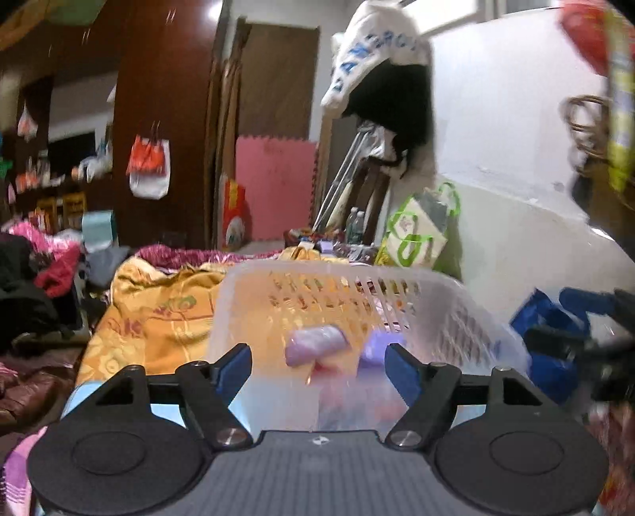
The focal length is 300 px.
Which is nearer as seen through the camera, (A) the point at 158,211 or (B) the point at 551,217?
(B) the point at 551,217

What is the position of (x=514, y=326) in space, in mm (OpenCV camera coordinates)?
(492, 111, 616)

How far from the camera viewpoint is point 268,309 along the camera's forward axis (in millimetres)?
333

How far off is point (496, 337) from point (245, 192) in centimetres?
252.8

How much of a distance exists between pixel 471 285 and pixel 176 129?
6.929 feet

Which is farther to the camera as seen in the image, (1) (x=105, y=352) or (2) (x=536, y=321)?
(1) (x=105, y=352)

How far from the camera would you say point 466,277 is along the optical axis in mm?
959

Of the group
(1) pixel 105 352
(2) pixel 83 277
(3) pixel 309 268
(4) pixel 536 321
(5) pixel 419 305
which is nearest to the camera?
(3) pixel 309 268

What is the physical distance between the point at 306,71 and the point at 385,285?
2685 mm

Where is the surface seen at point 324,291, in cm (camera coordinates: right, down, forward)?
(0.8, 1.1, 34.6)

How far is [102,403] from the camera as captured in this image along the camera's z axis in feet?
0.223

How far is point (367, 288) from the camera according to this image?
35.5cm

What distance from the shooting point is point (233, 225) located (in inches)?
93.95

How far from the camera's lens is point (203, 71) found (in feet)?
5.308

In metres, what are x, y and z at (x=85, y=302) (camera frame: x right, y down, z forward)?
(-0.760, 0.067, 0.749)

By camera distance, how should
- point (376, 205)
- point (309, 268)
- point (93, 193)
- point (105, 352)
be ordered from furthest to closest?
point (93, 193) → point (376, 205) → point (105, 352) → point (309, 268)

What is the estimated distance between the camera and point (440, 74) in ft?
3.150

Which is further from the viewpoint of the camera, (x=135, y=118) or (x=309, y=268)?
(x=135, y=118)

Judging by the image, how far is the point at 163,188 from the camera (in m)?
1.900

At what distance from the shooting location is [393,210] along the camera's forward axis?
1433 mm

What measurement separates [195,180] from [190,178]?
41 millimetres

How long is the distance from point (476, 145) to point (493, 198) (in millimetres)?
214

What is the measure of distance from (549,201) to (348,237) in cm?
113.0
